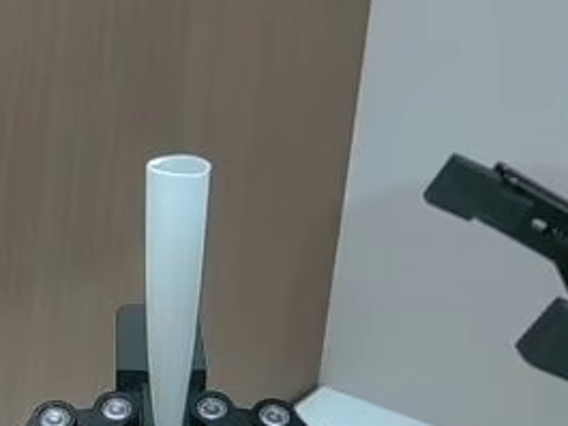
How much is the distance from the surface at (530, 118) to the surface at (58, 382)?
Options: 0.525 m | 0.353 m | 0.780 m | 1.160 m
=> 0.525 m
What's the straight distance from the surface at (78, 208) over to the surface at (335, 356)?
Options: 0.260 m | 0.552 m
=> 0.552 m
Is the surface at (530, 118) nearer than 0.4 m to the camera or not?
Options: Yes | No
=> No
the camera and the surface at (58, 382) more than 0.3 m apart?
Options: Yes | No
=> Yes
